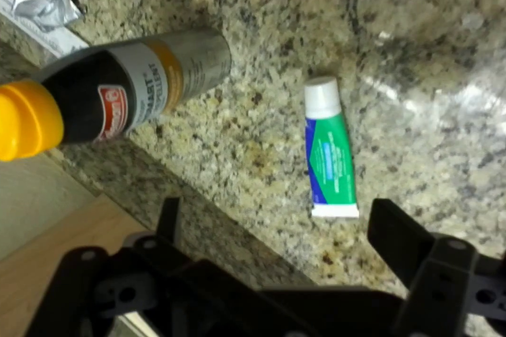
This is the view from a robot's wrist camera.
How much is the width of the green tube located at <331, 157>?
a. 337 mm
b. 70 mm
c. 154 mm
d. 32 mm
d
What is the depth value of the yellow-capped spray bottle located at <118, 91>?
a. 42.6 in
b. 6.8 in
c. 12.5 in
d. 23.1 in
b
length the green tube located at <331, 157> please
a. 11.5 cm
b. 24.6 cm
a
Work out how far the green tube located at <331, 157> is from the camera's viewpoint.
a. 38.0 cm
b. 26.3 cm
b
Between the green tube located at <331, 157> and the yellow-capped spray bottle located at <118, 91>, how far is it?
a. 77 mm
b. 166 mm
b
